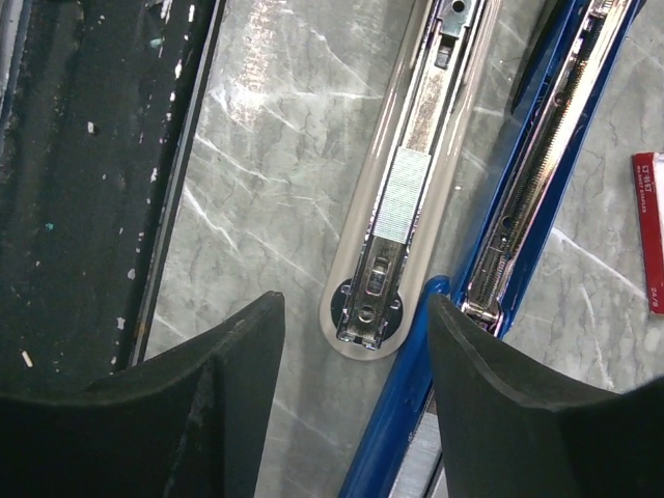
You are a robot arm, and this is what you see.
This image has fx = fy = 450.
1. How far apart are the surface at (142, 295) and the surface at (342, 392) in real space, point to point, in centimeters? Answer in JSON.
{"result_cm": 9.1}
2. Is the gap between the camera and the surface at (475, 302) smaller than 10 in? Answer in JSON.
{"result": true}
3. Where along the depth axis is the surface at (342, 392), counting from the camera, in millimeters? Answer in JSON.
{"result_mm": 188}
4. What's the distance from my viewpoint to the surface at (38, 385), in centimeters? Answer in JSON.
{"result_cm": 19.3}
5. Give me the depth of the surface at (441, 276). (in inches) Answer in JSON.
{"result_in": 7.1}
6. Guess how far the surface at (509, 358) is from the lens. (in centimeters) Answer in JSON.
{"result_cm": 8.6}
